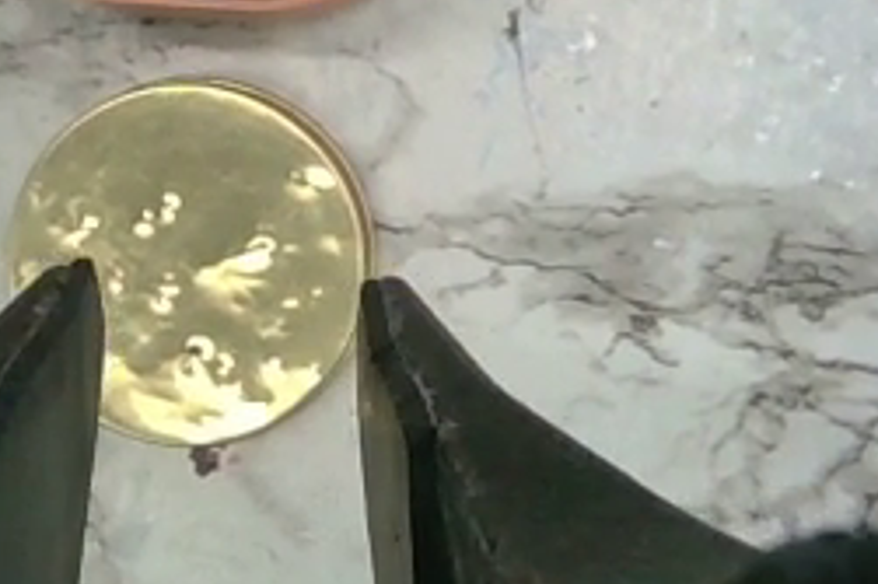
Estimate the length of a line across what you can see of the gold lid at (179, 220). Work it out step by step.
Physical size: about 8.0 cm
Edge pixels: (104, 107), (300, 401)
Size in the image = sqrt((300 - 104)^2 + (401 - 107)^2) = 353 px
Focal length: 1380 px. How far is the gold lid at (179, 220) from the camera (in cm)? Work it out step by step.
Distance from the camera = focal length * physical size / size in the image = 1380 * 8.0 / 353 = 31.3 cm
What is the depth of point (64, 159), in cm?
31.6
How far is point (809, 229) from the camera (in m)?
0.30
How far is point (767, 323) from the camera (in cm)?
30.6
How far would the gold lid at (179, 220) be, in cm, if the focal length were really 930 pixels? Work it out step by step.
Distance from the camera = focal length * physical size / size in the image = 930 * 8.0 / 353 = 21.1 cm
